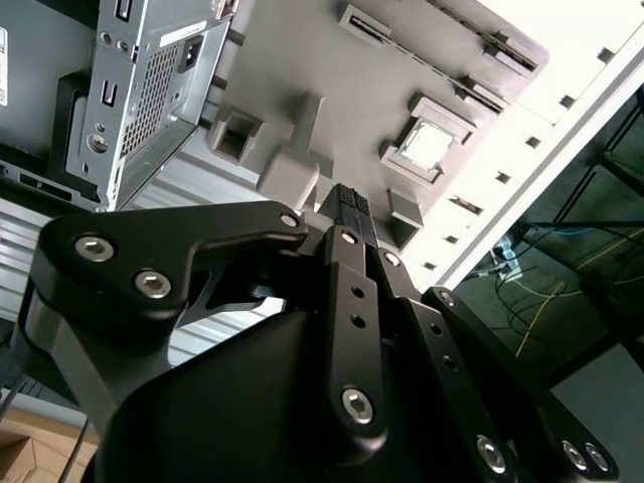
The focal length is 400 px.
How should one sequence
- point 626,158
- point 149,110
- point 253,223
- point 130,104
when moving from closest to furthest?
point 253,223 → point 130,104 → point 149,110 → point 626,158

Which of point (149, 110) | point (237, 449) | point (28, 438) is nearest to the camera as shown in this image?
point (237, 449)

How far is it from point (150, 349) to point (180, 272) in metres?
0.01

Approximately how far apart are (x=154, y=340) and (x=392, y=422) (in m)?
0.05

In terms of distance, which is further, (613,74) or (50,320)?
(613,74)

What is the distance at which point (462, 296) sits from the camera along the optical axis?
5.037 feet

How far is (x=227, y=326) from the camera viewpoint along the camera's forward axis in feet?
1.66

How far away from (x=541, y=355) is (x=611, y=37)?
1.68 meters

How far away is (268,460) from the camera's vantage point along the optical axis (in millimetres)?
57

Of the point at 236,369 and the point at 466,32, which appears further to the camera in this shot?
the point at 466,32

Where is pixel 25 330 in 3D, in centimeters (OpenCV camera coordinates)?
(-6.0, 1.9, 8.1)

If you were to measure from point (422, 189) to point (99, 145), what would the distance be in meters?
0.28

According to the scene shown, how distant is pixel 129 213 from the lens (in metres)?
0.09

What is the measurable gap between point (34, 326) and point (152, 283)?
0.086 ft

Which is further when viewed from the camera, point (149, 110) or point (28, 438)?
point (28, 438)

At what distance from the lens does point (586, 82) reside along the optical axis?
1.060 feet

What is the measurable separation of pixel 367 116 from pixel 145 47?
0.678ft

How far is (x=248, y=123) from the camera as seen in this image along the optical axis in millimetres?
342

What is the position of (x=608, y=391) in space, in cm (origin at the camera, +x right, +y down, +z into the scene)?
(112.4, 59.7, 154.0)

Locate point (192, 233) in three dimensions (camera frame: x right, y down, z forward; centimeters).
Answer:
(-2.9, -0.1, 9.0)

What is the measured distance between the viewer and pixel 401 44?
1.012 feet

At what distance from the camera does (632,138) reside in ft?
3.80

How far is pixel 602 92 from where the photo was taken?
326 mm
